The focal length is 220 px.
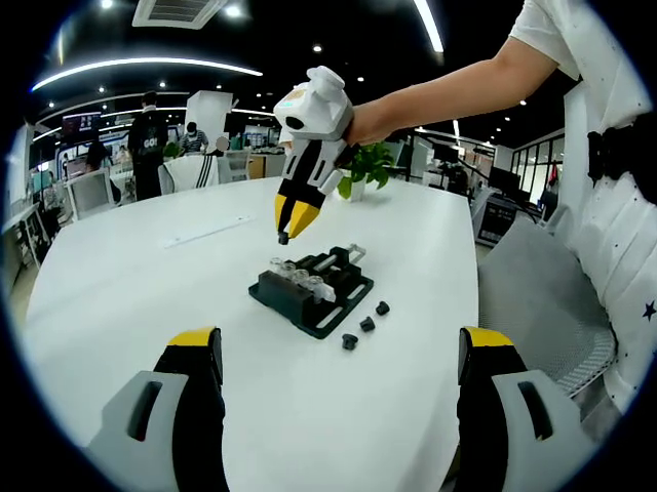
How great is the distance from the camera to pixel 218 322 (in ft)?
0.778

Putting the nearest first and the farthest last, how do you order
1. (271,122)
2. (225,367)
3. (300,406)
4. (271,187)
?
(300,406), (225,367), (271,187), (271,122)

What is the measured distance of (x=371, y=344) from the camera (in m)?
0.241

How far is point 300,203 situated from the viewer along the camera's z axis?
26.1 cm

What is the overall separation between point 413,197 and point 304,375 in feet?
3.827

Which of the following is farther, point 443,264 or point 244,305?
point 443,264

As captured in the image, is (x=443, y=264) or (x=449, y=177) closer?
(x=443, y=264)

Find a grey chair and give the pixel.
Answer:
(534, 297)

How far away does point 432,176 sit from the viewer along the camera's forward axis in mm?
4185

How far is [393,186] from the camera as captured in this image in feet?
4.866

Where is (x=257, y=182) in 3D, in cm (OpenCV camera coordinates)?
(-44.5, -31.1, 111.4)

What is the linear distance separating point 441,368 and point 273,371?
0.629 feet

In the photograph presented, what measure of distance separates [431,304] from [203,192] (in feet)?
3.291

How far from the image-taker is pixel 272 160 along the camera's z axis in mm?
3974

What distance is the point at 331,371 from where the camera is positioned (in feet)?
0.660

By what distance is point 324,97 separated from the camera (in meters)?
0.201

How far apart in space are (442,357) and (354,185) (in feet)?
2.356

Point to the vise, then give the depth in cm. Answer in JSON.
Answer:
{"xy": [313, 290], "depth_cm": 26.2}

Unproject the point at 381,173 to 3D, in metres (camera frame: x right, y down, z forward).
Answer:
(0.173, -0.265, 0.840)

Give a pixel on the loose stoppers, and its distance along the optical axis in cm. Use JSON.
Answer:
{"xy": [366, 324], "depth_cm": 26.1}
